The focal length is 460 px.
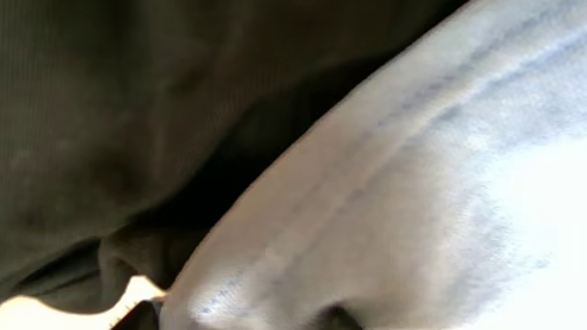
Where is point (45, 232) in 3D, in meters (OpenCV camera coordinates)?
(-0.061, 0.017, 0.106)

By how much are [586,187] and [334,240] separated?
0.161ft

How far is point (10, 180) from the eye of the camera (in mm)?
100

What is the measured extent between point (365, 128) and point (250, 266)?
3.5 cm

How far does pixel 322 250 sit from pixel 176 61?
49 mm

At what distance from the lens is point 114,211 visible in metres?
0.103

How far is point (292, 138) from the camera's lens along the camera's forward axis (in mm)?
98

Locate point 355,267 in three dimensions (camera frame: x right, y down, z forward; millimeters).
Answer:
(12, 21, 95)

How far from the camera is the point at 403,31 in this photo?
3.35 inches

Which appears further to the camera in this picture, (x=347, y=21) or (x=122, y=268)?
(x=122, y=268)

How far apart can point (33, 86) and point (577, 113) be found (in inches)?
4.18

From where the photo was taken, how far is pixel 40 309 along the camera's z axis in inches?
6.27

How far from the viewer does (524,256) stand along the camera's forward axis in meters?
0.099

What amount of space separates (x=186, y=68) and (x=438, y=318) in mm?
75

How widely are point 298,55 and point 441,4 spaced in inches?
1.06

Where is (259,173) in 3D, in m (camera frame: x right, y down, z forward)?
(-0.008, 0.002, 0.101)

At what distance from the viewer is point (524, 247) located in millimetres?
98

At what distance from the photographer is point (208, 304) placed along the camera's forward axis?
90 millimetres

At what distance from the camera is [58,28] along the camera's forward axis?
0.088m

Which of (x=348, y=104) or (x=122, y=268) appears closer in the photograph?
(x=348, y=104)
